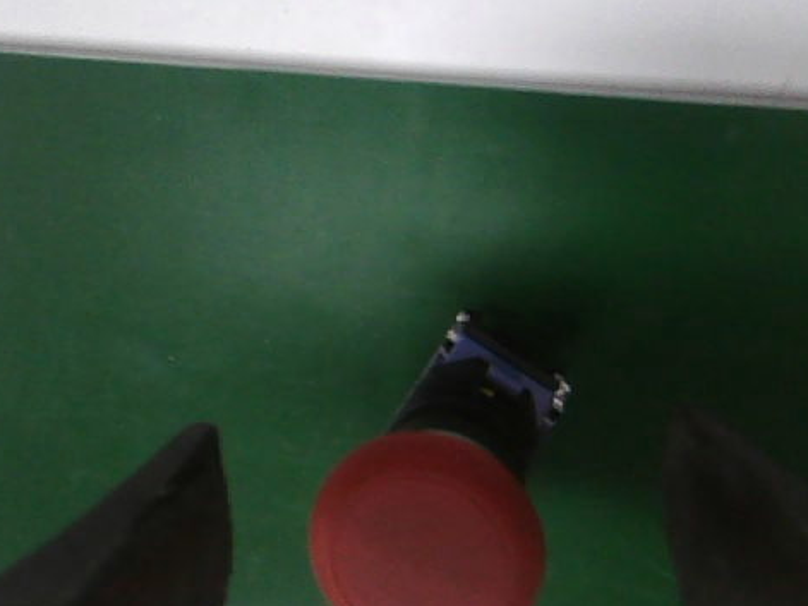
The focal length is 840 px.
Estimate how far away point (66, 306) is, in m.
0.22
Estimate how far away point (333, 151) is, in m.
0.20
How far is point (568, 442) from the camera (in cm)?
20.3
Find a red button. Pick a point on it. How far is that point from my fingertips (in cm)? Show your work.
Where the fingertips would meet: at (458, 483), depth ~ 11.7 cm
Red button: at (426, 536), depth ~ 12.5 cm
Ahead = object depth - fingertip depth = 12.5 - 11.7 = 0.8 cm
Right of the fingertips ~ -0.5 cm
Down from the fingertips ~ 1.0 cm
Total distance = sqrt(ahead**2 + right**2 + down**2) = sqrt(0.8**2 + (-0.5)**2 + 1.0**2) = 1.4 cm
